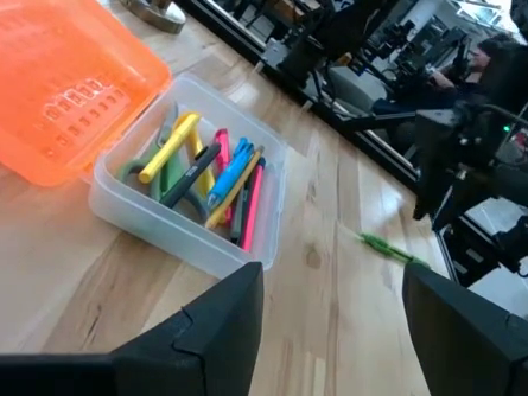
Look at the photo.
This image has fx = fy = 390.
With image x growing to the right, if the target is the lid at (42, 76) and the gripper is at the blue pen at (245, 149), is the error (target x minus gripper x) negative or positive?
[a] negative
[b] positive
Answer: a
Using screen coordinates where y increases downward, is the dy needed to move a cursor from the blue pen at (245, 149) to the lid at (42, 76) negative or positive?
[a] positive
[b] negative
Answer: b
